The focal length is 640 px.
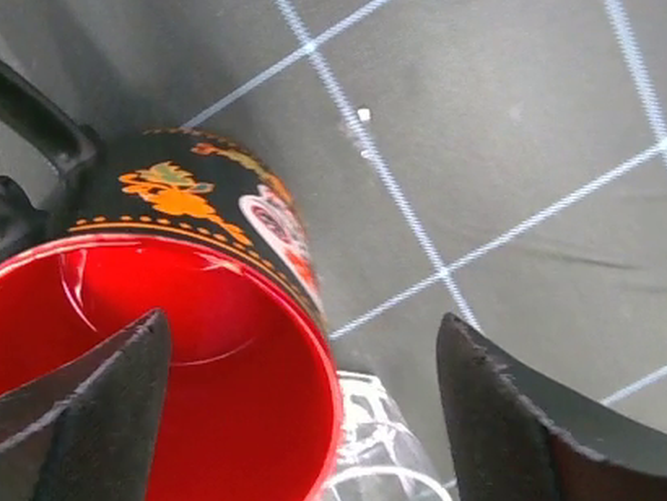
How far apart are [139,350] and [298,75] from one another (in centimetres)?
14.5

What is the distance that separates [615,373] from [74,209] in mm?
261

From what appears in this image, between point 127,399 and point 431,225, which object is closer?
point 127,399

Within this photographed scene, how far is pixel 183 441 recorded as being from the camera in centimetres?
21.9

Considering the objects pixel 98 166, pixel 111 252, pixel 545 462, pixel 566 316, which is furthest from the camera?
pixel 566 316

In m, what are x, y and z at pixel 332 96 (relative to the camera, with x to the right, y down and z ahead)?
(0.000, -0.058, 0.242)

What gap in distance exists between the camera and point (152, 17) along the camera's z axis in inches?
8.78

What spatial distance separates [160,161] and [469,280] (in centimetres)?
14.8

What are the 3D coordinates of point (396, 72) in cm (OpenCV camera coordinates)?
(2.3, -6.7, 24.1)

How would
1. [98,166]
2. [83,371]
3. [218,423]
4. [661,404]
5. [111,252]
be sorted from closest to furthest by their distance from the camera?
1. [83,371]
2. [98,166]
3. [218,423]
4. [111,252]
5. [661,404]

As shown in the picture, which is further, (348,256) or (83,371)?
(348,256)

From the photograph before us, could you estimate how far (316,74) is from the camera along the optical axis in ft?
0.779

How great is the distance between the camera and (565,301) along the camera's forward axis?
0.289 m

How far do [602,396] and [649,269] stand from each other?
0.068 meters

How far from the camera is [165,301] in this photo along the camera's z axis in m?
0.259

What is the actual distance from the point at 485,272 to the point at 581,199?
0.050m

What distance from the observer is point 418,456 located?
0.314m

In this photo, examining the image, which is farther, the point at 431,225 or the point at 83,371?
the point at 431,225

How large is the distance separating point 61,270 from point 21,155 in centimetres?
4.6

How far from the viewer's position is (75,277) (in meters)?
0.247

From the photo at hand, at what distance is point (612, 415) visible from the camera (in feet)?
0.302

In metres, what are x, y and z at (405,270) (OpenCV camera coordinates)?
(0.031, 0.009, 0.273)

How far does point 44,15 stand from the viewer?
0.716 ft
